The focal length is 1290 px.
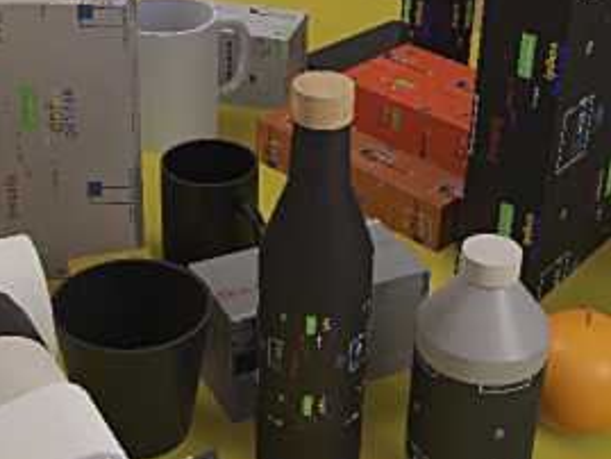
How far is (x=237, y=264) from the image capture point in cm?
76.7

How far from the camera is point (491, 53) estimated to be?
2.618 ft

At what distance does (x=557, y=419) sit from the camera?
0.737 m

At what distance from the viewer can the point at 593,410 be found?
72.6 cm

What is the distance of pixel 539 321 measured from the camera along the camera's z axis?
0.668m

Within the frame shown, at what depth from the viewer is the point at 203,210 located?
0.844 meters

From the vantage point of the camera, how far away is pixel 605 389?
72.2 centimetres

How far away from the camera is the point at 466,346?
0.653 meters

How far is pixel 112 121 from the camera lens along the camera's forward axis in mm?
814
